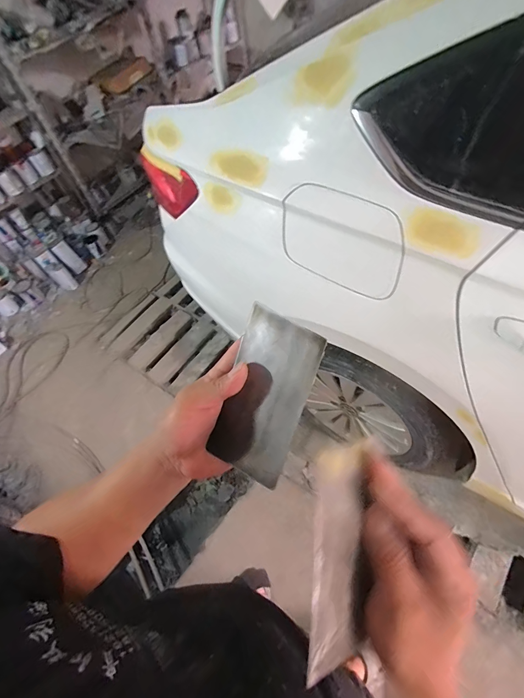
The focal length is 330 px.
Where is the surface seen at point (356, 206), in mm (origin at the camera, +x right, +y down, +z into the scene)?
(204, -308, 706)

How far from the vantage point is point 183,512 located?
5.021ft

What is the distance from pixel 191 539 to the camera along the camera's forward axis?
4.783ft

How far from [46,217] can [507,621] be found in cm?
304.9

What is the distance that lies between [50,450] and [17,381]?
0.44m

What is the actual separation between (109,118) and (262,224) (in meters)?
2.16

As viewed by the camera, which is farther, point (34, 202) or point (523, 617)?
point (34, 202)

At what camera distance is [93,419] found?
171.5 cm

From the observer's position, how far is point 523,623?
41.10 inches

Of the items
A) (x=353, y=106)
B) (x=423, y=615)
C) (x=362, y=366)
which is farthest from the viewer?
(x=362, y=366)

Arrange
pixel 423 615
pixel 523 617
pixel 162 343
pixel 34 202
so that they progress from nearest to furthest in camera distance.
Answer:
pixel 423 615 < pixel 523 617 < pixel 162 343 < pixel 34 202

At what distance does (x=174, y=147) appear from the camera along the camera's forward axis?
92.8 cm

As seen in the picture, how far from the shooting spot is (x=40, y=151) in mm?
1993

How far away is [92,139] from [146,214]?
22.07 inches

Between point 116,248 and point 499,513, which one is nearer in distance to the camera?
point 499,513

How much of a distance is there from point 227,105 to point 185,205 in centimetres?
27.4

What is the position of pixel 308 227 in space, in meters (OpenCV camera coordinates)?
(0.105, -0.276, 0.741)

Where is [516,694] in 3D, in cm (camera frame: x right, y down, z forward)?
(72.0, 97.7, 93.8)

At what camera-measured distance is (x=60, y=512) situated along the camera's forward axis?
1.069ft

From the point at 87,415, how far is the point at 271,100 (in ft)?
5.35

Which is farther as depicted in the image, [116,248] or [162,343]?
[116,248]

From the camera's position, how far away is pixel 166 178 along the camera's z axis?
3.206 ft

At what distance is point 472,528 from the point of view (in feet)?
3.73
